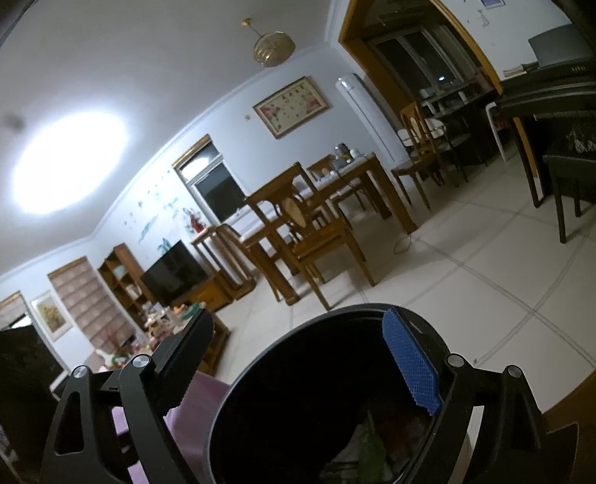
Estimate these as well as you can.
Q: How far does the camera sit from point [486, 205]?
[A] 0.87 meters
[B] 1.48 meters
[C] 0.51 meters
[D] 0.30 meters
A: B
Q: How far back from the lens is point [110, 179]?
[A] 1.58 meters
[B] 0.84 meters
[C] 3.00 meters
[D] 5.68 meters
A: C
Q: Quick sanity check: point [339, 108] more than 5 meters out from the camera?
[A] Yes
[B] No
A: B
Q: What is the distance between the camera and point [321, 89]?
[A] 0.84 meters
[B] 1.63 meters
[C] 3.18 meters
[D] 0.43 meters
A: C
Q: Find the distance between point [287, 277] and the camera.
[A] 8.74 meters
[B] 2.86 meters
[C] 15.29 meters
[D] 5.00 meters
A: B
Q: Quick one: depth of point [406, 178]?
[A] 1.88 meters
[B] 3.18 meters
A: B
